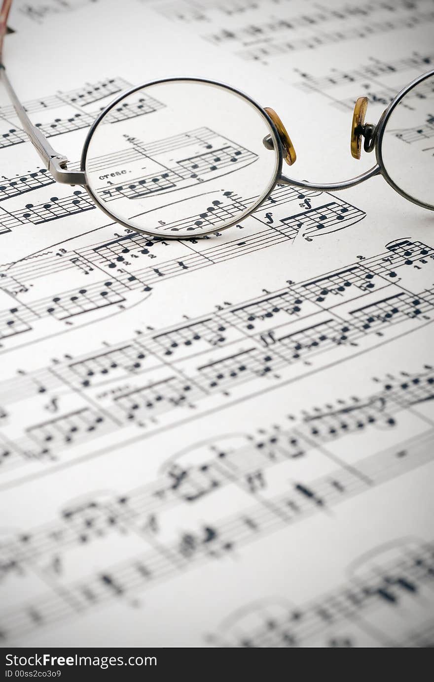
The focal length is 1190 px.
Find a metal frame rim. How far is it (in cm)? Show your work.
Position in the image: (191, 81)
Endpoints: (81, 154), (282, 154)
Span in pixels = 282 - 81 = 201 px
Actual span ~ 4.1 cm
Distance from the camera = focal length * actual span / span in pixels = 1190 * 4.1 / 201 = 24.3 cm
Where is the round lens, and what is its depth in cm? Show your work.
Position in the image: (180, 158)
Endpoints: (82, 165), (279, 151)
Span in pixels = sqrt((279 - 82)**2 + (165 - 151)**2) = 197 px
Actual span ~ 4.2 cm
Distance from the camera = focal length * actual span / span in pixels = 1190 * 4.2 / 197 = 25.4 cm
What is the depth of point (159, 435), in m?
0.20
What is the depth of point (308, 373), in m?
0.22
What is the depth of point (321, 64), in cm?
31.6
